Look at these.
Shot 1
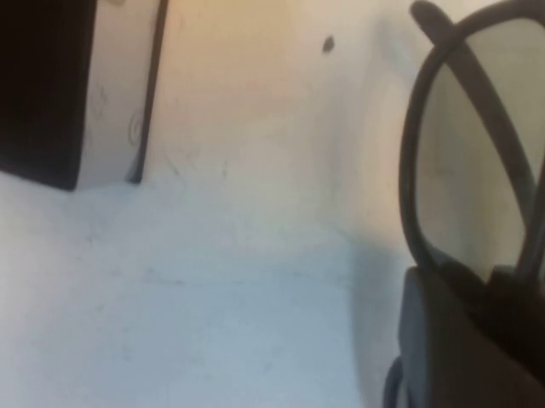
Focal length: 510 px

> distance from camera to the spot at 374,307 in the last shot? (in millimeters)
155
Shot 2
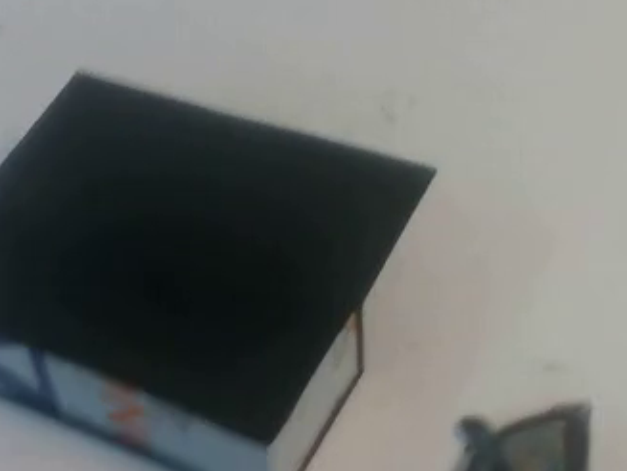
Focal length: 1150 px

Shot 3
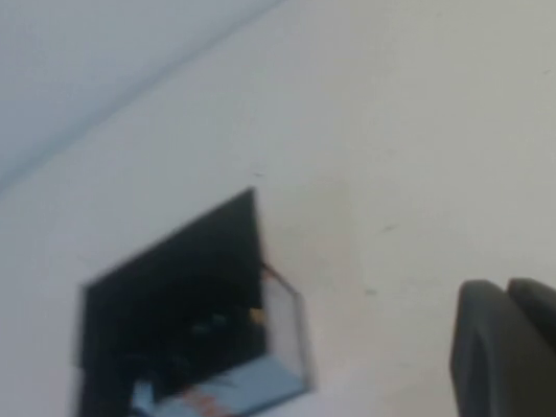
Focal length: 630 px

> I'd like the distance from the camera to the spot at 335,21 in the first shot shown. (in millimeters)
144
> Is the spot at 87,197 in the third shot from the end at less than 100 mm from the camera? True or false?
false
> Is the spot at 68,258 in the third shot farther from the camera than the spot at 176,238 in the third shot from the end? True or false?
true
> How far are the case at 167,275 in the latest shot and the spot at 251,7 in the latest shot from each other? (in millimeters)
414
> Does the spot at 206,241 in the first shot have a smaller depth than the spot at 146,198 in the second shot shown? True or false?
true
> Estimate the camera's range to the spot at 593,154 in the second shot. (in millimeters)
502
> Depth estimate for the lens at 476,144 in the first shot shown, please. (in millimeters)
140
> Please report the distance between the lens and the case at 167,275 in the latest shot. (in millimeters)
424
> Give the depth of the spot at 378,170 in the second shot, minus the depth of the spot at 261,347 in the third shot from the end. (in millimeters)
273
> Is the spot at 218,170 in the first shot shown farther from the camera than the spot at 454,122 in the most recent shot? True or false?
false
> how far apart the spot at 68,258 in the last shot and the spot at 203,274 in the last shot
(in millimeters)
297
